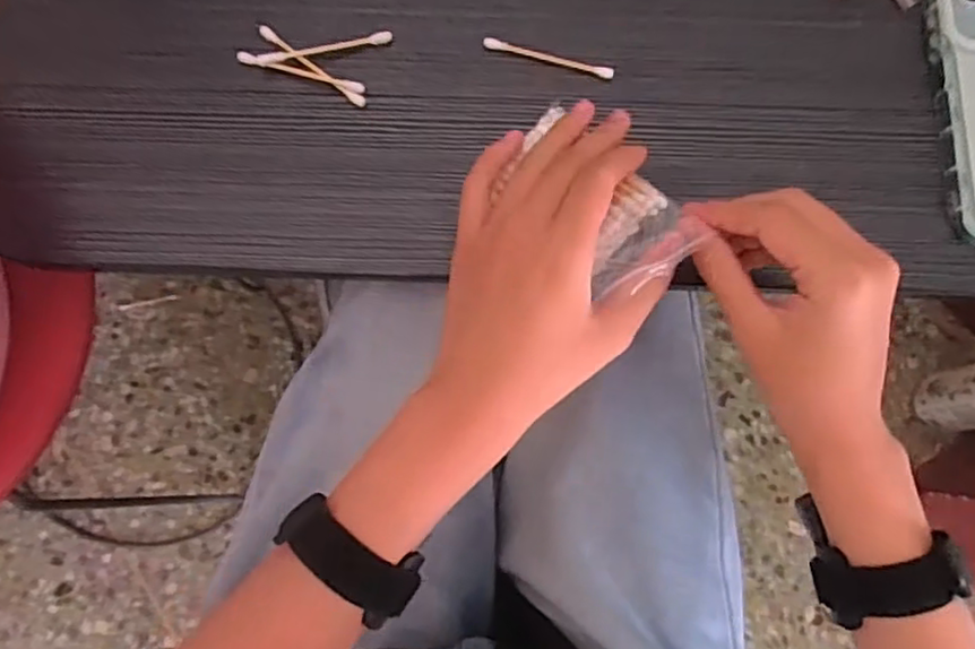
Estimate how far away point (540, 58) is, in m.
0.375
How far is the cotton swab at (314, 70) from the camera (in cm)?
37.6
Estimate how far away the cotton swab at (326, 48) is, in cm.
37.5
